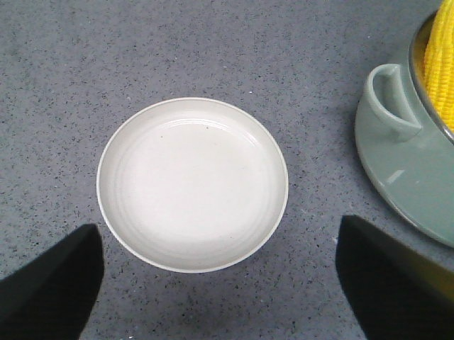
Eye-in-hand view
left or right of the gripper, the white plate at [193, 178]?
Left.
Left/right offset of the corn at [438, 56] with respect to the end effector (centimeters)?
Right by 19.9 cm.
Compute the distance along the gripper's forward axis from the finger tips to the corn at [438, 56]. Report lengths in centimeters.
22.4 cm.
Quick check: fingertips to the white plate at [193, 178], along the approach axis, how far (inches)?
9.4 in.
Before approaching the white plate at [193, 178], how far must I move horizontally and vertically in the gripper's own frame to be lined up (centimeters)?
Left by 2.4 cm, down by 9.1 cm.
